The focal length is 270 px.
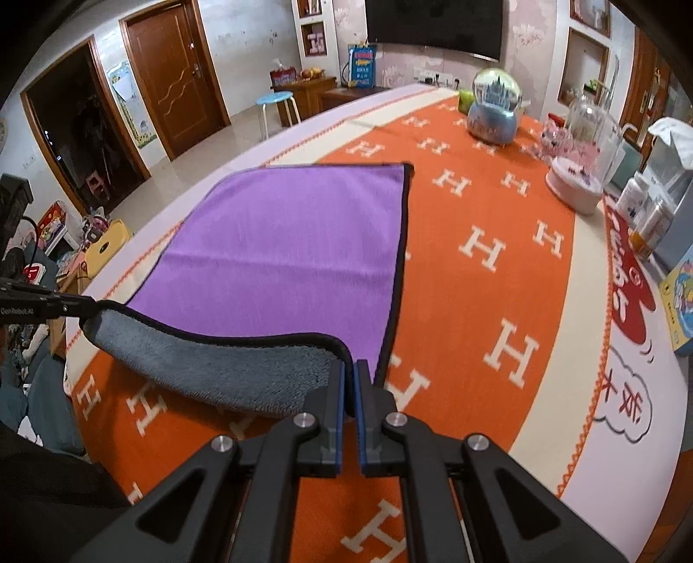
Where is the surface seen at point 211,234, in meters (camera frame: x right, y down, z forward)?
(-0.164, -0.076, 0.283)

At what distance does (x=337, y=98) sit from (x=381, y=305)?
2.32 metres

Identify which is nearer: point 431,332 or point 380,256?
point 431,332

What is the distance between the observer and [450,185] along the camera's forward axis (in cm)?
30.9

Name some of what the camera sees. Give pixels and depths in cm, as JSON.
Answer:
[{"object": "orange tablecloth", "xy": [511, 243], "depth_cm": 25.1}]

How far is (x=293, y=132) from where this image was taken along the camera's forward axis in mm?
443

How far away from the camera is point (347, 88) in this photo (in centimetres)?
184.6

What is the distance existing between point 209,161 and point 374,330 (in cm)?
263.7

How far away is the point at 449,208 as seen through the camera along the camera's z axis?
28.4 cm

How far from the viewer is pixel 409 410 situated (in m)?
0.17

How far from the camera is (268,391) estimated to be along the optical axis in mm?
131

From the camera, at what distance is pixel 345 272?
0.24m

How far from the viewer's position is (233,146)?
2.17 metres

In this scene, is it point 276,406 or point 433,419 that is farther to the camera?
point 433,419

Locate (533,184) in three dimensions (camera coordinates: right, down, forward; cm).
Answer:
(29.4, -18.0, 31.5)

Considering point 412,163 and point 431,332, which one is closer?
point 431,332

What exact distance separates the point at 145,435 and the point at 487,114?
65.8 centimetres

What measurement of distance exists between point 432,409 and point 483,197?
0.27m
